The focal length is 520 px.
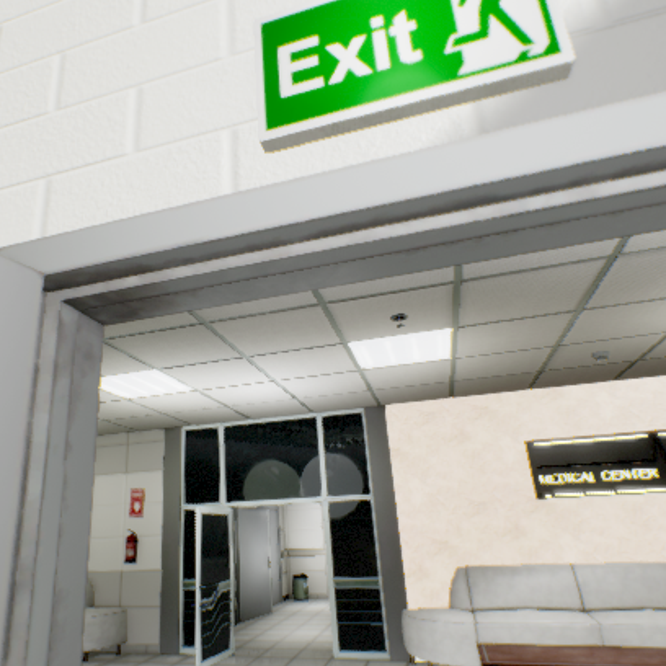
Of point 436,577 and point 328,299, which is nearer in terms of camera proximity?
point 328,299

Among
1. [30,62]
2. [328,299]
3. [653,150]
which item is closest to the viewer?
[653,150]

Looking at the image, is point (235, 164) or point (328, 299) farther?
point (328, 299)

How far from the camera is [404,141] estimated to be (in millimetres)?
860

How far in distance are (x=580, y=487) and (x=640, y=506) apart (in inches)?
26.3

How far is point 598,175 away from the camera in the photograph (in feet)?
2.58

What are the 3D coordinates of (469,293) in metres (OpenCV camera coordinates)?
(1.01, -0.30, 4.18)

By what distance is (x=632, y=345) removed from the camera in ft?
19.2

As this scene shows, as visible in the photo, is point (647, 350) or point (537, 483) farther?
point (537, 483)

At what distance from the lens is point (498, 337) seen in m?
5.25

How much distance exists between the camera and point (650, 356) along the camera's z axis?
6.34 meters

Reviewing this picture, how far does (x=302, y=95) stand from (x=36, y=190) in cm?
57

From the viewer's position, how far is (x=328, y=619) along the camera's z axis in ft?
31.9

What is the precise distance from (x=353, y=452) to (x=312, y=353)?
9.75 feet

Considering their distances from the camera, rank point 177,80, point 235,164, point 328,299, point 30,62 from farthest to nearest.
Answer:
point 328,299, point 30,62, point 177,80, point 235,164

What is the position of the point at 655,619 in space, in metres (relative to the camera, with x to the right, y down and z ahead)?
(3.24, 2.94, 5.75)

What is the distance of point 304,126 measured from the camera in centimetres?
87

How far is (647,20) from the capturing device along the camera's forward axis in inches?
33.2

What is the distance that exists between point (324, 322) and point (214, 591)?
4.68 meters

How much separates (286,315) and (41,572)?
3.53 m

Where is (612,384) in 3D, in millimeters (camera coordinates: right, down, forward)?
(3593, 685, 7368)

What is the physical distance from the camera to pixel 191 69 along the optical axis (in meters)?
1.01

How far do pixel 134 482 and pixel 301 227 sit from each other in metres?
8.43
